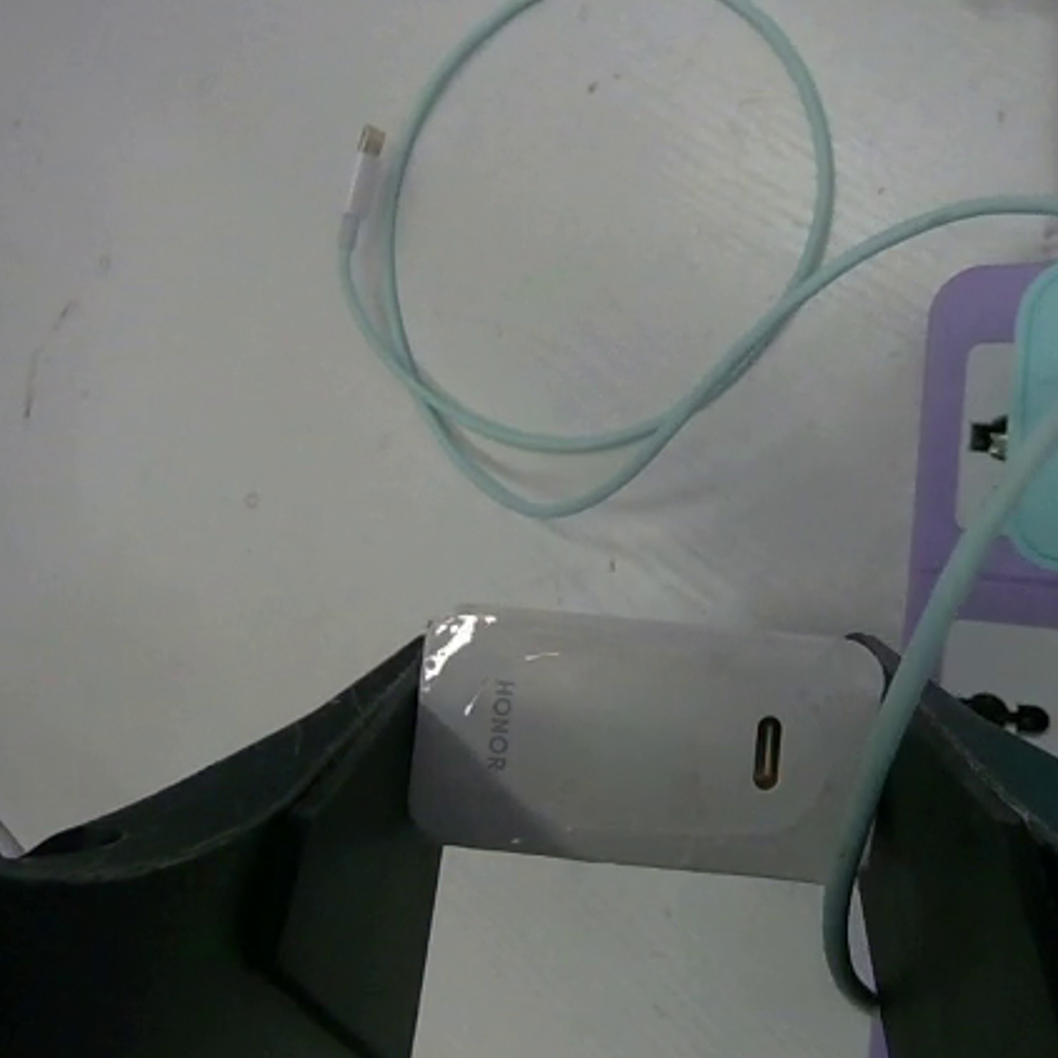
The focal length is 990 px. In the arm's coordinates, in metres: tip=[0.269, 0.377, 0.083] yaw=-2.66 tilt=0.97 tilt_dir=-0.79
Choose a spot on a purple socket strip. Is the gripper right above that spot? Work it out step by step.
Purple socket strip: at (979, 301)
Spot straight below the gripper: (648, 659)
Gap right in the image ≈ 0.045 m
Gap up in the image ≈ 0.060 m
Image right, in the arm's axes = (cos(yaw), sin(yaw)) = (cos(-2.66), sin(-2.66)) = (-0.886, -0.463)
Image up, in the arm's axes = (-sin(yaw), cos(yaw)) = (0.463, -0.886)
Move = gap right × image right + gap up × image up = 0.045 × (-0.886, -0.463) + 0.060 × (0.463, -0.886) = (-0.012, -0.074) m
Target = tip + move = (0.269, 0.377) + (-0.012, -0.074) = (0.257, 0.303) m
Distance to move = √((-0.012)² + (-0.074)²) = 0.075 m
Lined up (within 0.02 m)? 0.075 ≥ 0.02, so no
